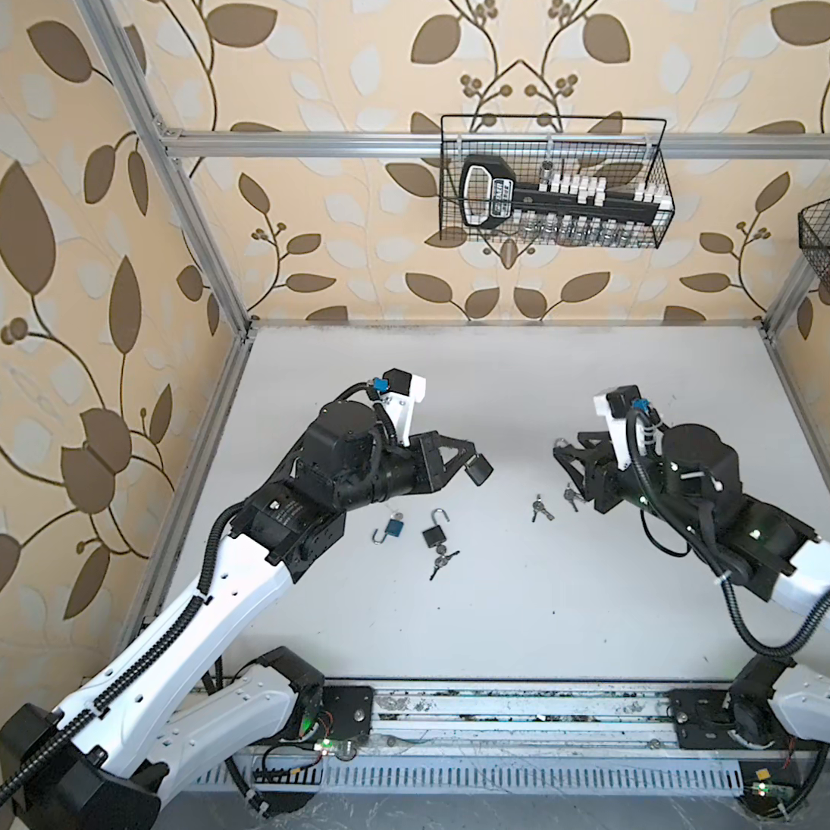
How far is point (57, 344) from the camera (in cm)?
73.8
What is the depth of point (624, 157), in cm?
93.6
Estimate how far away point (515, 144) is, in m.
0.922
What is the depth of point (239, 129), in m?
0.934
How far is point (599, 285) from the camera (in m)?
1.191
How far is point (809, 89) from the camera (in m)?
0.876
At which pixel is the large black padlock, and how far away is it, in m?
(433, 537), 0.916 m
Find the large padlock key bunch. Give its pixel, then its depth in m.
(442, 558), 0.892 m
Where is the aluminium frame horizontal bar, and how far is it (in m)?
(176, 145), 0.929 m
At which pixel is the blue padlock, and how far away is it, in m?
(394, 527), 0.929 m
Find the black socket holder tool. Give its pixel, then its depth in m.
(490, 194), 0.857 m
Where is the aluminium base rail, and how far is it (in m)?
(378, 740), 0.736 m
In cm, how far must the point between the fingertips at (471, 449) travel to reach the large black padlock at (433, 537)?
27.8
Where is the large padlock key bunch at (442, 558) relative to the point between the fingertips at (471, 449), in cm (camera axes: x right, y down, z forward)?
-4.8, 19.8, 18.6
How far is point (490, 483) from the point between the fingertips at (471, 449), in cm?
4.9
